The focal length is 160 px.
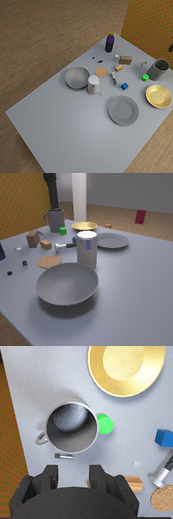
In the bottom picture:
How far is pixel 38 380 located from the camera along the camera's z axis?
345mm

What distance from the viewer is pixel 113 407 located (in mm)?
379

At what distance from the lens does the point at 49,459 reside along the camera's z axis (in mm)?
402

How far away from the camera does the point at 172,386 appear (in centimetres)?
37.9

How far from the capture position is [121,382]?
0.36 m

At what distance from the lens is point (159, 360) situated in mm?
339

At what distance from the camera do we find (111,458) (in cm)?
41.7

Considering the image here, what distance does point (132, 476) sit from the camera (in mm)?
439

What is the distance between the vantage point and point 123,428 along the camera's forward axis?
397 millimetres
